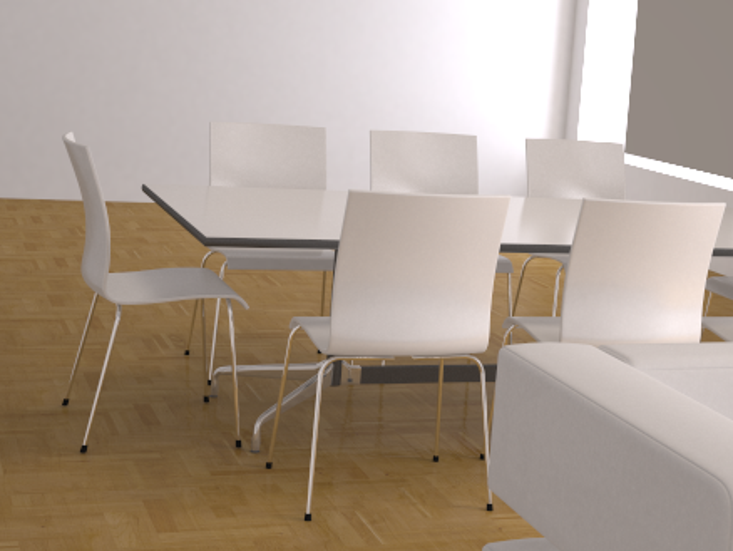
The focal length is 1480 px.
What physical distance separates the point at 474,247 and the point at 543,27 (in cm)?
706

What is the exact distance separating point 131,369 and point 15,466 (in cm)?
124

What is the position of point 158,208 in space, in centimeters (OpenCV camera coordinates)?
(-138, -46, 1012)

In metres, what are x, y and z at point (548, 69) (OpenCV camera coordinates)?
(1.36, -1.55, 11.04)

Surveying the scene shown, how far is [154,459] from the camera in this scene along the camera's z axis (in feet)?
15.4

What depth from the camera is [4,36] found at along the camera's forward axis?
9893mm

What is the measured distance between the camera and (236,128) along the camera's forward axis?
19.7ft

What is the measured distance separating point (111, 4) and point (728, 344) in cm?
797

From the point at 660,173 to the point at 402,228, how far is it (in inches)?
234

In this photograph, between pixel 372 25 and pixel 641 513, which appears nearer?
pixel 641 513

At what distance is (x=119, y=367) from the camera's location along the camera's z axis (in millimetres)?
5793

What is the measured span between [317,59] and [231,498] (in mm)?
6506

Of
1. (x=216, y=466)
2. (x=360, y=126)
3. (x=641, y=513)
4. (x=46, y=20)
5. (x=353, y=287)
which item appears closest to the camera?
(x=641, y=513)

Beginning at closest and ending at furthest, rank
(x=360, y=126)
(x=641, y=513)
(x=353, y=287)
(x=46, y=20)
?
(x=641, y=513) < (x=353, y=287) < (x=46, y=20) < (x=360, y=126)

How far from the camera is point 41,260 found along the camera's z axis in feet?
26.0

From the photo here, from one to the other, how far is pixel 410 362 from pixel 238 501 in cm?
191

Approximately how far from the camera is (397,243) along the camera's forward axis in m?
4.12

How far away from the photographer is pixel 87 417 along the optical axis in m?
5.10

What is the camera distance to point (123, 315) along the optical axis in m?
6.71

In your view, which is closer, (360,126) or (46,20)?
(46,20)

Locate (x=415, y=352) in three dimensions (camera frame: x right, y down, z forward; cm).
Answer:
(14, 21, 423)

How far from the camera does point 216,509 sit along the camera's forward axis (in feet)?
14.0
